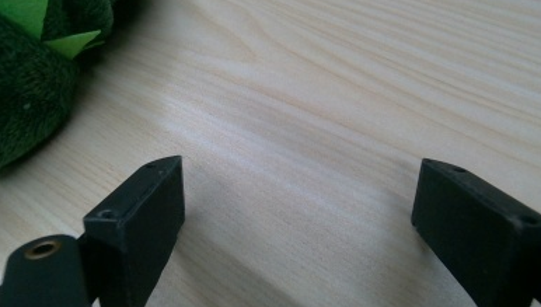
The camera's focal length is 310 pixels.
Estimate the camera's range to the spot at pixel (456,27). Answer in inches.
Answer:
Somewhere near 5.9 in.
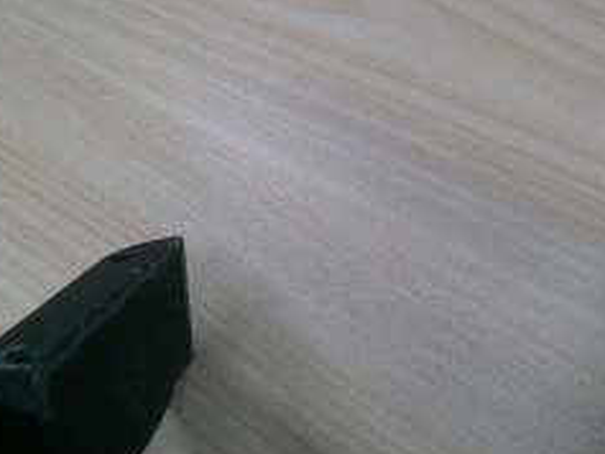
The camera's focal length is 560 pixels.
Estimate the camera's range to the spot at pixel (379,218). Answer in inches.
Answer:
Somewhere near 4.4 in.
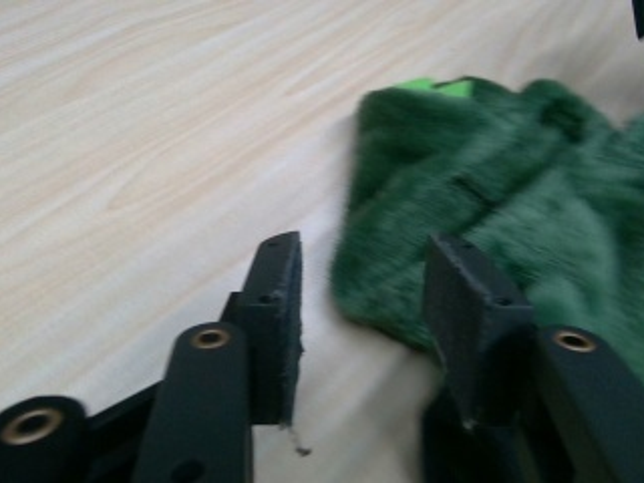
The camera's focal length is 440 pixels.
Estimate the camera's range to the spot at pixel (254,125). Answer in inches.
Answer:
Somewhere near 7.8 in.
